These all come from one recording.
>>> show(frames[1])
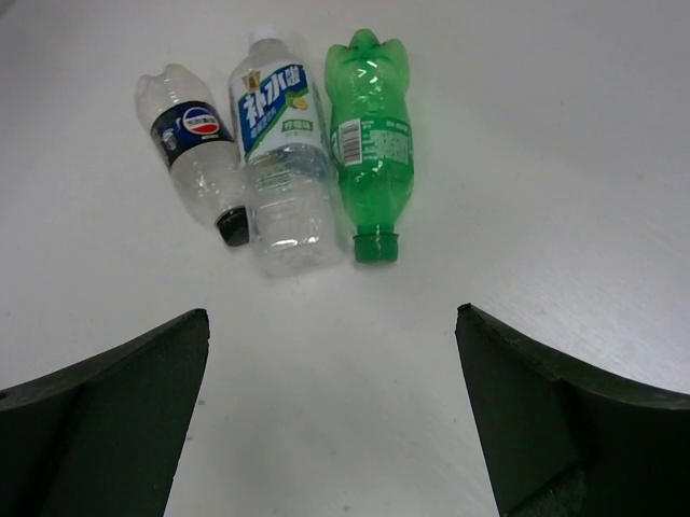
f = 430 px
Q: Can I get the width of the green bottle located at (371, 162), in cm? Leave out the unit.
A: 5.5
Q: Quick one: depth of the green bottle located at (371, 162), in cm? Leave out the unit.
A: 27.3
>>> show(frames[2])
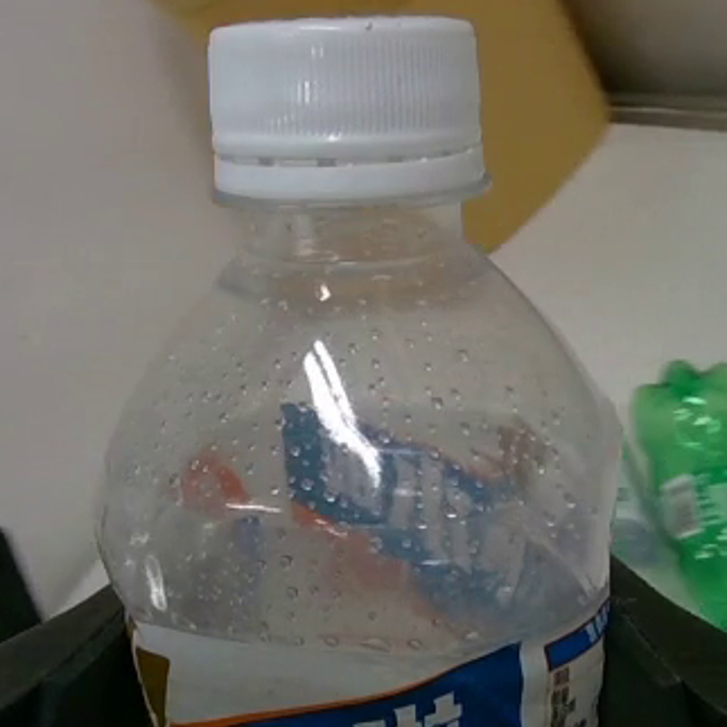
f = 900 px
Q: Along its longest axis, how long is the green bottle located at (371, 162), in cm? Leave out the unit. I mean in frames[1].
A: 16.1
